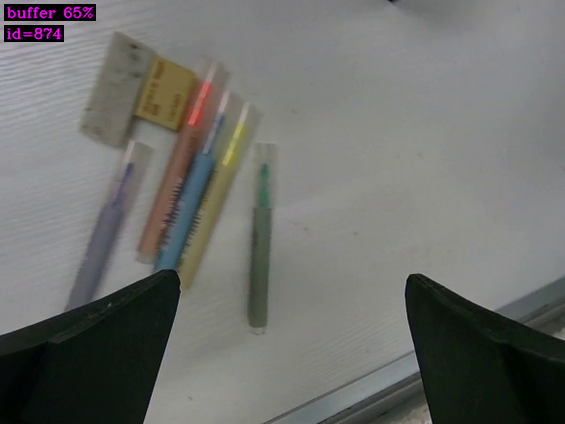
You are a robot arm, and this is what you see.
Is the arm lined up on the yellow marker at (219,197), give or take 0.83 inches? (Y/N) N.
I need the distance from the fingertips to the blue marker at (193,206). Approximately 3.5 inches.
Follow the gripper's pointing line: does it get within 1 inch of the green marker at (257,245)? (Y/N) N.
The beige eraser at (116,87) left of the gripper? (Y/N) Y.
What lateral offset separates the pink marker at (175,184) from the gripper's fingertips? 2.6 inches to the left.
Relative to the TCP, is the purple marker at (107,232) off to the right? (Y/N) N.
